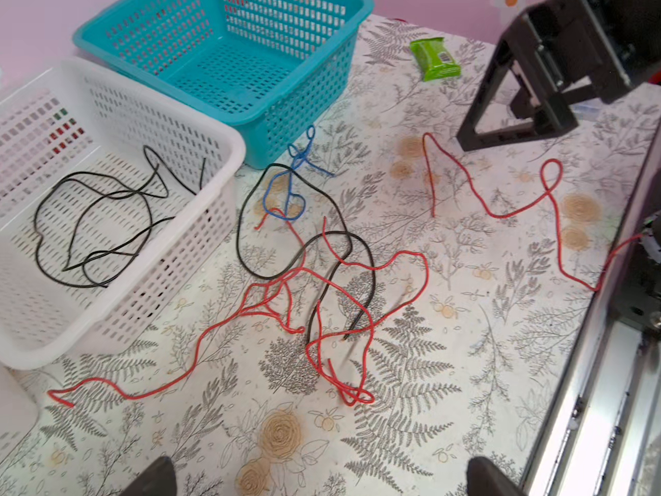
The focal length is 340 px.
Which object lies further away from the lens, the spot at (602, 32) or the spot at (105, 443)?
The spot at (105, 443)
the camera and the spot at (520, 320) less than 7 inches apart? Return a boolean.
False
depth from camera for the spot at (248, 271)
About 15.0 inches
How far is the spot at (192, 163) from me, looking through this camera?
About 16.2 inches
